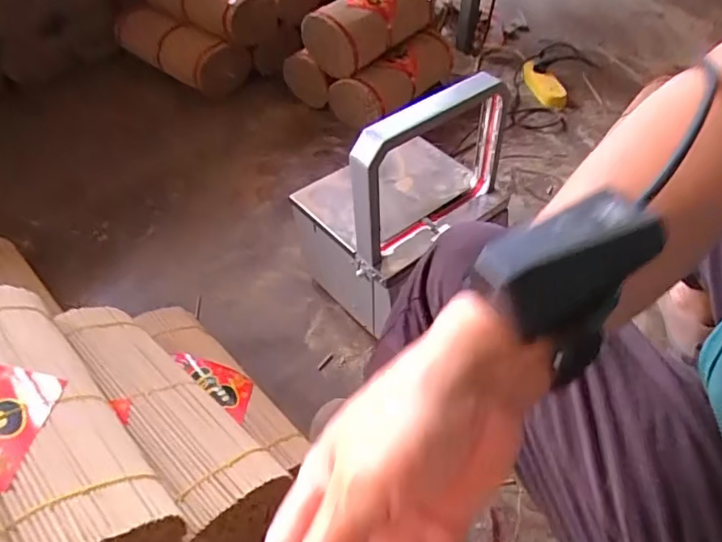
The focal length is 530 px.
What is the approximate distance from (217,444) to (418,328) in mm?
285

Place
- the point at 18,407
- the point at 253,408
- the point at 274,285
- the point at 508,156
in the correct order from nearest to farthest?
the point at 18,407
the point at 253,408
the point at 274,285
the point at 508,156

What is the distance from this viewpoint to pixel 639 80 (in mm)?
1810

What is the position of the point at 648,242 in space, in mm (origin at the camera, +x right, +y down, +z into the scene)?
(104, -10, 184)

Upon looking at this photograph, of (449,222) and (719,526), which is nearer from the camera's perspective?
(719,526)

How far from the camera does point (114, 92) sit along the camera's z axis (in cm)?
145.9

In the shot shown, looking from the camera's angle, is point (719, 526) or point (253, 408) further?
point (253, 408)

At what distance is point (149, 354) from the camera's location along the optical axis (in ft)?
2.12

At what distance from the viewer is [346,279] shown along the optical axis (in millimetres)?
826

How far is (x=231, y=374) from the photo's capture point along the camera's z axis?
0.73m

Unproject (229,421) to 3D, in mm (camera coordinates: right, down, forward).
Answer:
(-148, 170, 618)

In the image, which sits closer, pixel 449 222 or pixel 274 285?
pixel 449 222

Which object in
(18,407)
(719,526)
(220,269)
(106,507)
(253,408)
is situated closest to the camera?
(719,526)

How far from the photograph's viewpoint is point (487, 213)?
80.9 cm

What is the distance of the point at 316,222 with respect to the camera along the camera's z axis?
0.81 m

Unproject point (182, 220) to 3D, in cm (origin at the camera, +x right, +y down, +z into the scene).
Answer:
(-33.1, -9.5, 103.0)

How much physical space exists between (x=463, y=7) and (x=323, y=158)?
31.75 inches

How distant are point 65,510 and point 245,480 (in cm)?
16.3

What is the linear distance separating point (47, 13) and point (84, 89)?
0.611 feet

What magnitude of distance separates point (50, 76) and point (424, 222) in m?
1.19

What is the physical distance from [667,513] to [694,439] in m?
0.04

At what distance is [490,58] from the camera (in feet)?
5.35

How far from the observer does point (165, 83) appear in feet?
4.62
